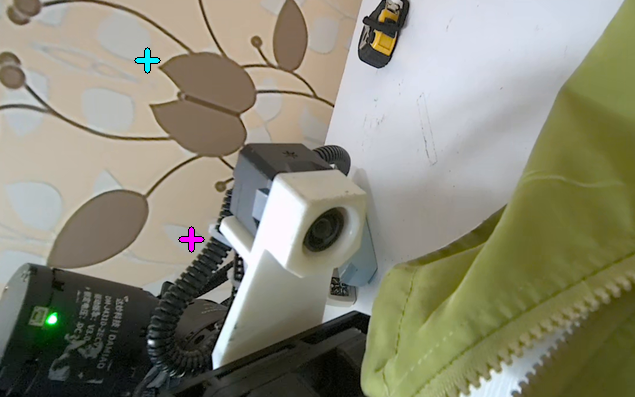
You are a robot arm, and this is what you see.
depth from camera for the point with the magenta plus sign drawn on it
about 72.7 centimetres
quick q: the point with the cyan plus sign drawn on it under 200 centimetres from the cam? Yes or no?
yes
